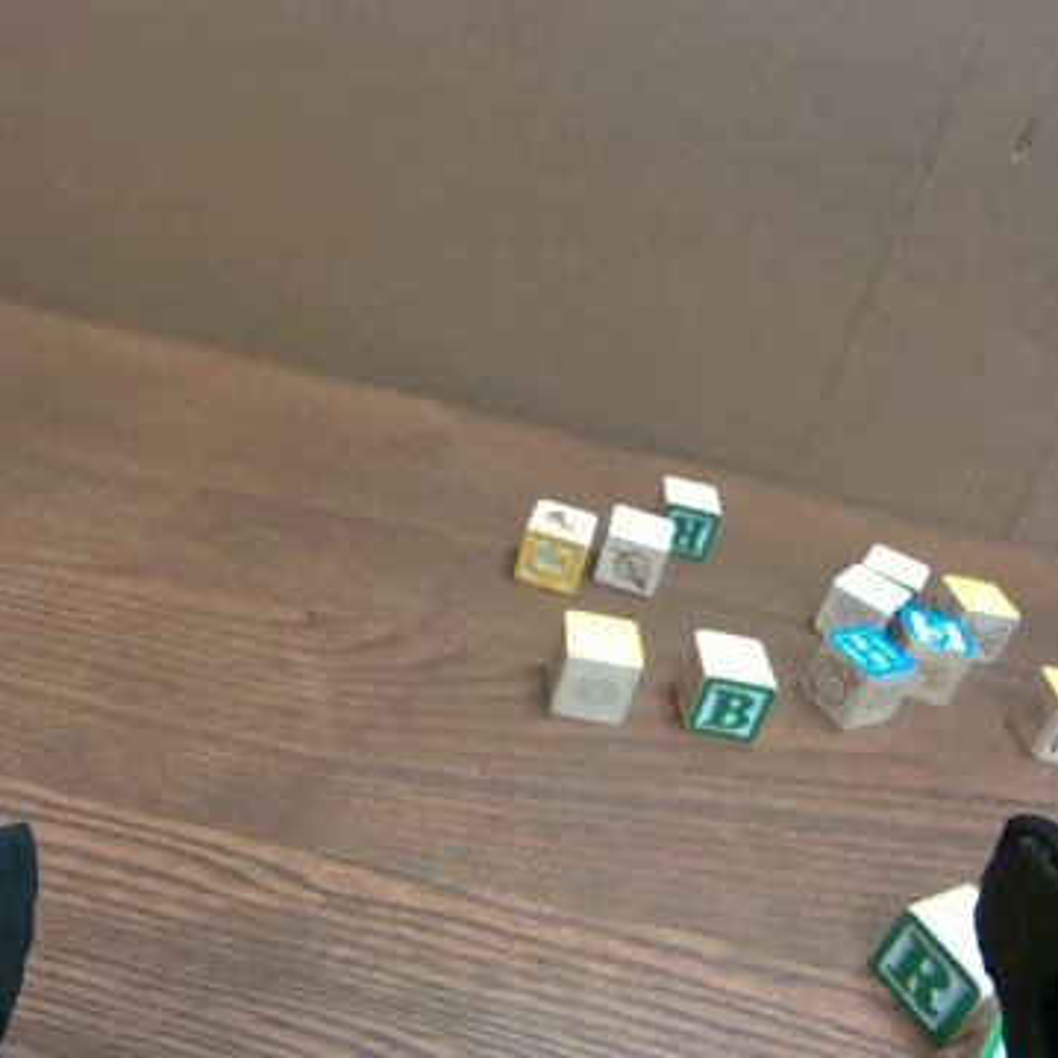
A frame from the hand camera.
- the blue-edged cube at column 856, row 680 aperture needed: 43 mm
